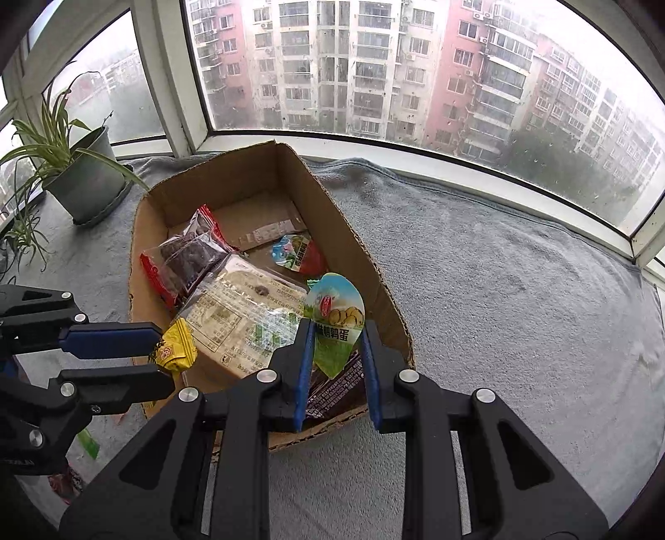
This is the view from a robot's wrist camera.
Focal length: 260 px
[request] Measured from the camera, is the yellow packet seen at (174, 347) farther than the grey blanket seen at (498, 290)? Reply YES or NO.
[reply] NO.
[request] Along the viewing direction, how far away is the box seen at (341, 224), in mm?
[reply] 189 millimetres.
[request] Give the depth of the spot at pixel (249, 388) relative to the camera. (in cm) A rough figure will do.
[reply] 7 centimetres.
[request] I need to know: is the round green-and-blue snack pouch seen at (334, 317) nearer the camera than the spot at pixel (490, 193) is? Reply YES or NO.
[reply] YES.
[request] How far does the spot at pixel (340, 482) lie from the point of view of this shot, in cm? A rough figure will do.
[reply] 13 centimetres.
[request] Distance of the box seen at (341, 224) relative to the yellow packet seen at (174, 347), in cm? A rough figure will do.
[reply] 14 centimetres.
